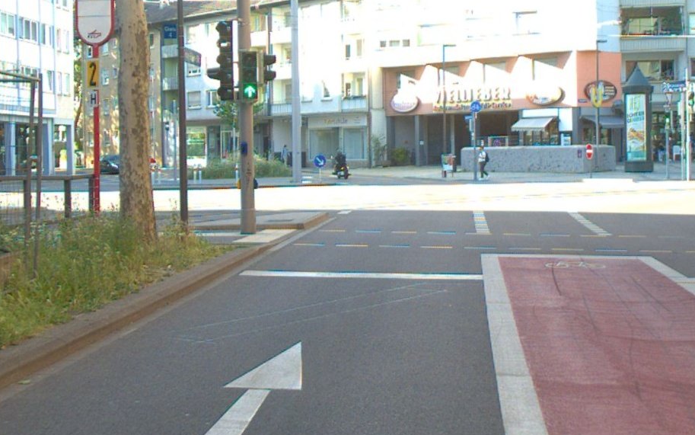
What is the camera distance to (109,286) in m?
12.0

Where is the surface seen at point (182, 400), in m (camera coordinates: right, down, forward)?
(-1.01, 1.06, 7.59)

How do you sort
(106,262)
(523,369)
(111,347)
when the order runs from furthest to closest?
1. (106,262)
2. (111,347)
3. (523,369)

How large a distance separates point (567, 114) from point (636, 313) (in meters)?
66.7

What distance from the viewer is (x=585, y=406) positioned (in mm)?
7482

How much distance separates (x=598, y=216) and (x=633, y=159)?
3902 centimetres

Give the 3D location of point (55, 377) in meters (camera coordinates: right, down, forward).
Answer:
(-1.96, 1.02, 8.34)

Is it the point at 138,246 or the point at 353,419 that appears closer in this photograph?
the point at 353,419

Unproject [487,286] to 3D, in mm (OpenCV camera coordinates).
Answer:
(1575, 728, 13871)

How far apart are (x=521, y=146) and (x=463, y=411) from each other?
2528 inches

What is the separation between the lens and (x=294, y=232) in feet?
71.1

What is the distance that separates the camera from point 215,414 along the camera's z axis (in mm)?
7182

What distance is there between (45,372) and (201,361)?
44.0 inches

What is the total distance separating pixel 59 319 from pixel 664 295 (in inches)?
257

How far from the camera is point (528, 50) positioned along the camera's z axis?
77378 millimetres

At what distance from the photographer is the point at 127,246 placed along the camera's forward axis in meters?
13.4

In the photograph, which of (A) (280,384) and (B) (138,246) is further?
(B) (138,246)

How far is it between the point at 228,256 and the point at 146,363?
724 centimetres

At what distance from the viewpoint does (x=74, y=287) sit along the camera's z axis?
11.3m

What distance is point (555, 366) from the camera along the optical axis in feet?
29.4

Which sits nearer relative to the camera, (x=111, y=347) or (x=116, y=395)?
(x=116, y=395)

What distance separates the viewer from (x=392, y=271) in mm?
15336

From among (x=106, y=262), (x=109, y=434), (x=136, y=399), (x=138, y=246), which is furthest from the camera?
(x=138, y=246)
